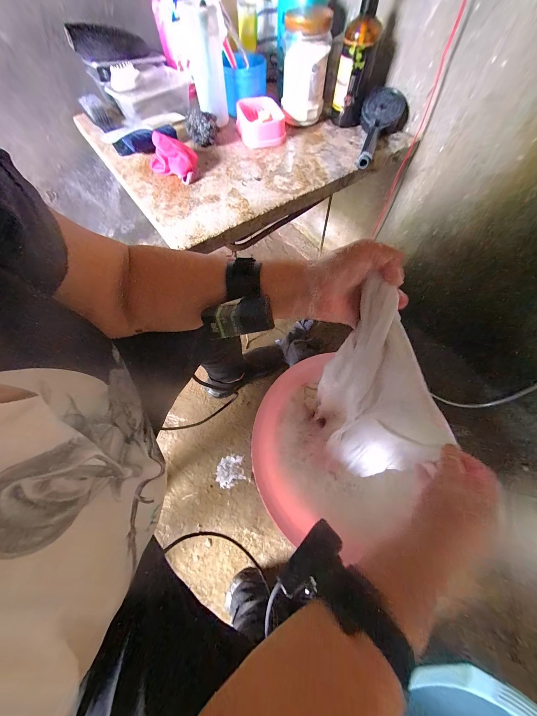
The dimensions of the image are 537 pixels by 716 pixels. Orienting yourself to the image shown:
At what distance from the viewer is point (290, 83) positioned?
1.773ft

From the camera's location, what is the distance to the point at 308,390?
62.5 cm

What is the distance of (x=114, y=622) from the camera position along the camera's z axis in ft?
0.795

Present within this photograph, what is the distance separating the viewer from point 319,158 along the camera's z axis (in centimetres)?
51.0

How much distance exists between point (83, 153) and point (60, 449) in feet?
3.168

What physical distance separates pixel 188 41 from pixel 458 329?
106.3cm

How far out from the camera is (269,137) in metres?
0.534

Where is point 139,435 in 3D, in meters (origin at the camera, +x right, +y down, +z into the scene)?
(-0.132, 0.079, 0.239)

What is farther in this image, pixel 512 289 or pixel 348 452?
pixel 512 289

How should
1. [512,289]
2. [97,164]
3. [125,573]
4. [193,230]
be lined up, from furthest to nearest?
[97,164] > [512,289] > [193,230] > [125,573]

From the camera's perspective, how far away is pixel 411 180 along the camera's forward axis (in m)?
0.610

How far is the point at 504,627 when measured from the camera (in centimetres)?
52.8

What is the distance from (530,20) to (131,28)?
2.659 ft

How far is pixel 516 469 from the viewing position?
0.676m

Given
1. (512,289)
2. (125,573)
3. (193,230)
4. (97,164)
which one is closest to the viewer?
(125,573)

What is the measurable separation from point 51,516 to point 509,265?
0.882 metres

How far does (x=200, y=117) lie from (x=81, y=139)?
45.5cm

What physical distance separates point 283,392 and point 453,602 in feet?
1.993

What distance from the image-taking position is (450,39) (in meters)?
0.430

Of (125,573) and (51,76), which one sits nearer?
(125,573)

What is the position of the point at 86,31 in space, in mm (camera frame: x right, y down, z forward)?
(-395, -709, 507)

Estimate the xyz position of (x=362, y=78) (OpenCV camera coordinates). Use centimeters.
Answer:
(21.0, -62.5, 52.2)

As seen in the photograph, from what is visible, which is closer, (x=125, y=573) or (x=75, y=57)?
(x=125, y=573)
